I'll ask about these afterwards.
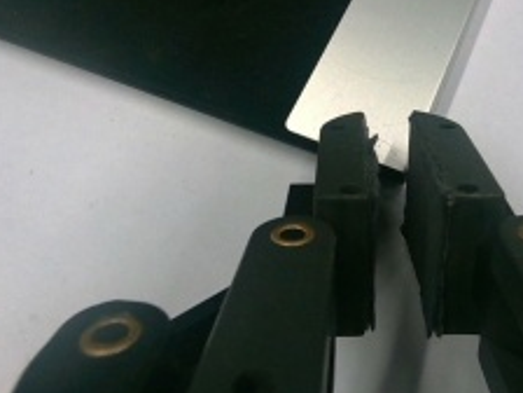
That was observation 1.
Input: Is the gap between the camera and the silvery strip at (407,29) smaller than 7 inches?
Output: yep
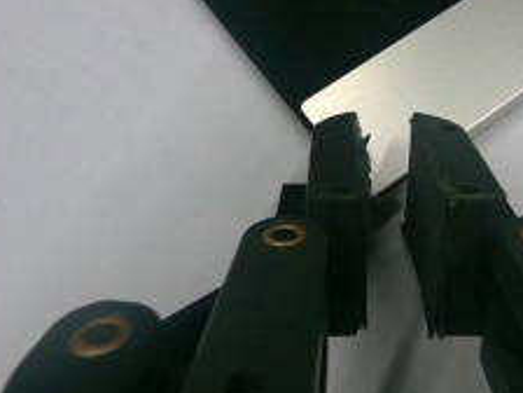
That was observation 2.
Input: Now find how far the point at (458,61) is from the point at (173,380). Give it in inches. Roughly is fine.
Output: 3 inches
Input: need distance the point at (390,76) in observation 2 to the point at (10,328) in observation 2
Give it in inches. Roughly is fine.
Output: 4 inches
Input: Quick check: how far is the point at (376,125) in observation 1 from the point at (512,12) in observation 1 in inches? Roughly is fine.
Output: 2 inches
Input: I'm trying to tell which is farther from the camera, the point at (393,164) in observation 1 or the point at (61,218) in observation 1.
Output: the point at (61,218) in observation 1
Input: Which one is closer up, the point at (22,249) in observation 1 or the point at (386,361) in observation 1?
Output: the point at (386,361) in observation 1
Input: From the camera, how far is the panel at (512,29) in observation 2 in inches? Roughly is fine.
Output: 4 inches
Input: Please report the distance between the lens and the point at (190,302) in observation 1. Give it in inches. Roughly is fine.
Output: 4 inches
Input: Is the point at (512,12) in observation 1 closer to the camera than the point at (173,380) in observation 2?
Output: nope
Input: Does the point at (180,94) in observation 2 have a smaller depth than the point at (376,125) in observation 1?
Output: nope
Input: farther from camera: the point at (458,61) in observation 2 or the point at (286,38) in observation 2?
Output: the point at (286,38) in observation 2
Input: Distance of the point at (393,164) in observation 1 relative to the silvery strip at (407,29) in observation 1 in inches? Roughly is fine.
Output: 2 inches
